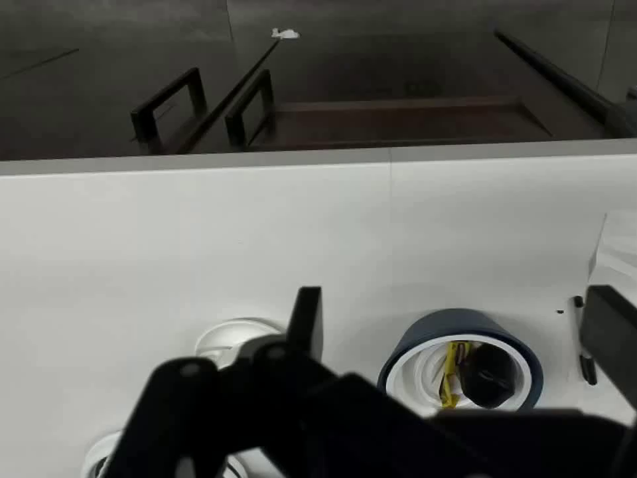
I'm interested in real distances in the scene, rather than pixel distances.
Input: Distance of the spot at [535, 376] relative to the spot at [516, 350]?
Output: My estimate is 47 millimeters.
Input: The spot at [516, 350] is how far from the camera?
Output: That's 464 millimeters.
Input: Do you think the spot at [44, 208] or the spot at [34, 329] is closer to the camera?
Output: I'd say the spot at [44, 208].
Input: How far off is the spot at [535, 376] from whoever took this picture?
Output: Depth: 484 millimeters.
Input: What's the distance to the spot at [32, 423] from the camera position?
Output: Roughly 697 millimeters.
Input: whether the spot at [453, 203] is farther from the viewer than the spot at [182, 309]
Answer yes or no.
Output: No.
